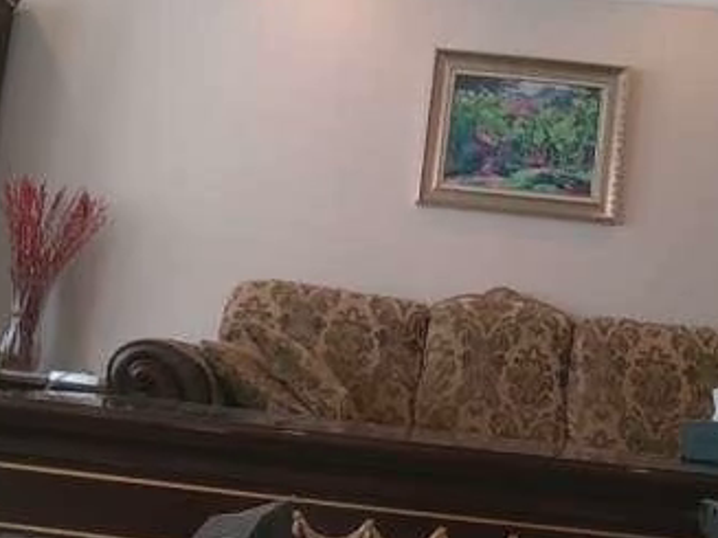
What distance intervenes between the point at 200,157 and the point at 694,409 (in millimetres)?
2162

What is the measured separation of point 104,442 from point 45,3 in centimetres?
298.6

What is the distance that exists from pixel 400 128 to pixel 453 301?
794 mm

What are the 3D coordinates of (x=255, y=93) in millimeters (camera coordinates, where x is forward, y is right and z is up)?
(3624, -412, 713)

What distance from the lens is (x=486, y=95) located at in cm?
347.6

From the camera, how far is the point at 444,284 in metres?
3.382

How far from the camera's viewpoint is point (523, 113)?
3443 millimetres

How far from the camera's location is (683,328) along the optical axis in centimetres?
296.9

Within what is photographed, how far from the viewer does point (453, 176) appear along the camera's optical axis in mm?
3447

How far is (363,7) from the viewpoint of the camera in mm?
3621

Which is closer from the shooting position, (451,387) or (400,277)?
(451,387)

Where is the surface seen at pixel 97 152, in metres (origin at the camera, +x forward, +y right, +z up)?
(3.677, -1.056, 0.470)

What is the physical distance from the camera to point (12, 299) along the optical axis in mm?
3629

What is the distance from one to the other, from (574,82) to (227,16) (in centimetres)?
145.7

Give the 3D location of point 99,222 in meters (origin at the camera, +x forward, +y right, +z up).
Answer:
(3.625, -1.037, 0.180)

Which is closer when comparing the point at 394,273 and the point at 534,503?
the point at 534,503

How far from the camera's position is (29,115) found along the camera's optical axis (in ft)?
12.291

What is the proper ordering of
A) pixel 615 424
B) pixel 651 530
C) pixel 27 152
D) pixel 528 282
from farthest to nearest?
1. pixel 27 152
2. pixel 528 282
3. pixel 615 424
4. pixel 651 530

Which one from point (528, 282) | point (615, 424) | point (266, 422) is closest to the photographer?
point (266, 422)

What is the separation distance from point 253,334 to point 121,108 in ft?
4.903

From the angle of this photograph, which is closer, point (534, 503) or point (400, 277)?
point (534, 503)

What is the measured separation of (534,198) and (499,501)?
2.285 m

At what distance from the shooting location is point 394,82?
3.549 m
